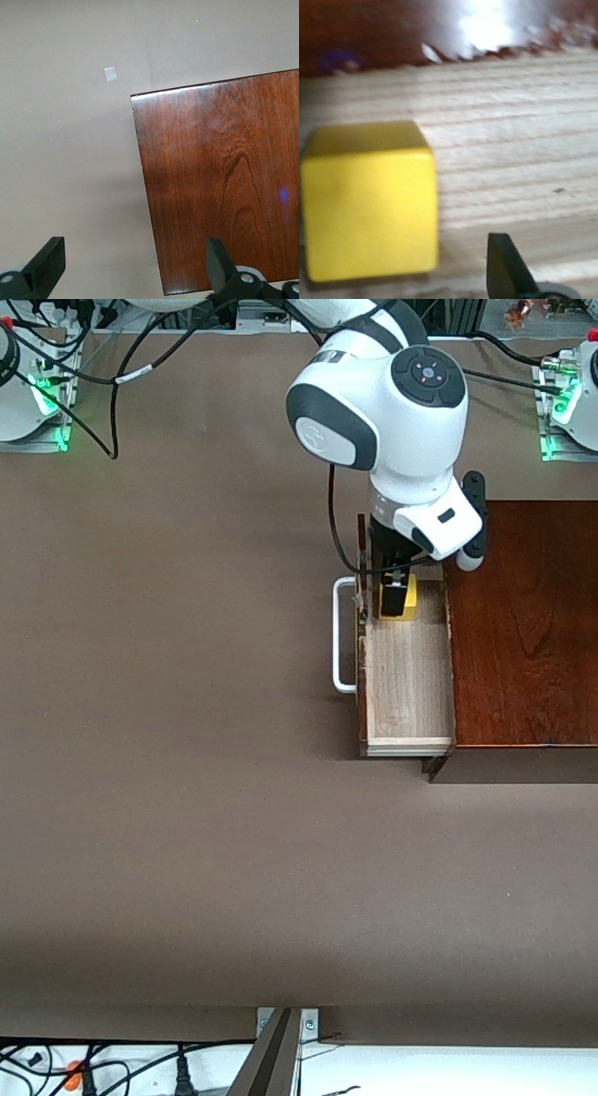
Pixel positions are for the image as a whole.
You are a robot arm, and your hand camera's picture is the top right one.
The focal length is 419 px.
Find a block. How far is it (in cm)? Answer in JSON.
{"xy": [369, 201], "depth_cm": 16.2}
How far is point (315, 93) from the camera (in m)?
0.198
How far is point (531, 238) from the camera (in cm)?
20.2
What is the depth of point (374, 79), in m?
0.200
